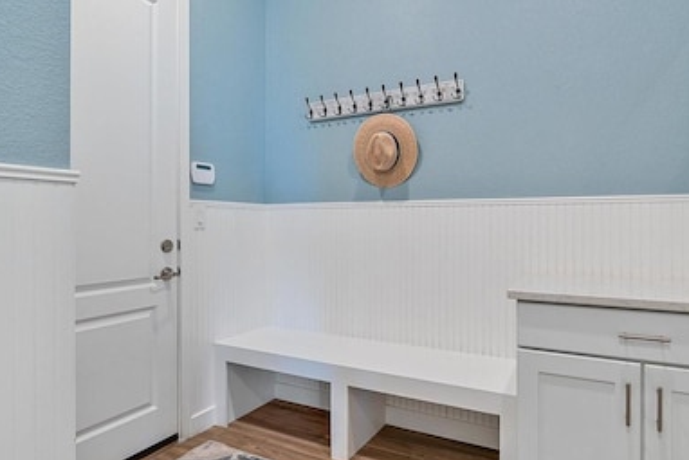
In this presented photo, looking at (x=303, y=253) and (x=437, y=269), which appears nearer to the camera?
(x=437, y=269)

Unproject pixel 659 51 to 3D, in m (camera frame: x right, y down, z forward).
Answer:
(1.29, -0.73, 1.70)

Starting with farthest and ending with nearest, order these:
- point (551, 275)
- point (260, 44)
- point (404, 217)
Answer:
point (260, 44) → point (404, 217) → point (551, 275)

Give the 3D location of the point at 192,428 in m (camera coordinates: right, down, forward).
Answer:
(-0.74, 0.99, 2.21)

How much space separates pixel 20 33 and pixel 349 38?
1708mm

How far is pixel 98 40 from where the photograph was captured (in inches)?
75.4

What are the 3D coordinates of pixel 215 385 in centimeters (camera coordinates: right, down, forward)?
(-66, 82, 234)

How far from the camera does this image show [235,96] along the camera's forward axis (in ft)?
8.31

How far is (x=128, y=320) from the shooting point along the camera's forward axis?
201 centimetres

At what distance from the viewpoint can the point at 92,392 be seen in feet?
6.12

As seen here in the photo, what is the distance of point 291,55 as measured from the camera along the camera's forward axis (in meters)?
2.64

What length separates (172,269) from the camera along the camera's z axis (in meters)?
2.17

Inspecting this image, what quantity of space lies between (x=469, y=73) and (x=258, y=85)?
127 cm

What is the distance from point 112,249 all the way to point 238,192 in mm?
769

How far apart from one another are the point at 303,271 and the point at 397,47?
1.31 meters

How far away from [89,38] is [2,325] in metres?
1.35

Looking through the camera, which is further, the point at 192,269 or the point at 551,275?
the point at 192,269

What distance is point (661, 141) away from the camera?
5.55 ft

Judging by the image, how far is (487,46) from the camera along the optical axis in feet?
6.71

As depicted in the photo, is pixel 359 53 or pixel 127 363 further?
pixel 359 53

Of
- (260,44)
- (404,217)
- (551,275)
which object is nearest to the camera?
(551,275)

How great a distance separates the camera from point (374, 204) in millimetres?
2293

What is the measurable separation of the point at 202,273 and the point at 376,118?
1200 mm
